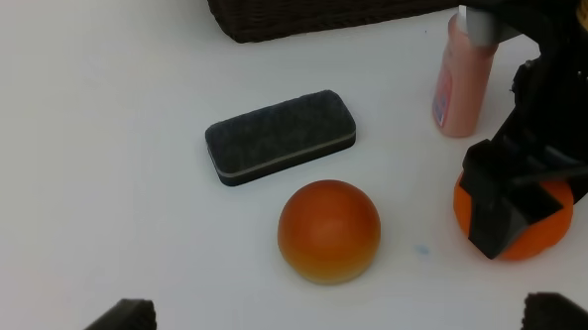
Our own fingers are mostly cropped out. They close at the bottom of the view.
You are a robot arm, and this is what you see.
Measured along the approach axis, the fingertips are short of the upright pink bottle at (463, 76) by 315 millimeters.
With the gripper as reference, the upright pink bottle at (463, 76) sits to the right.
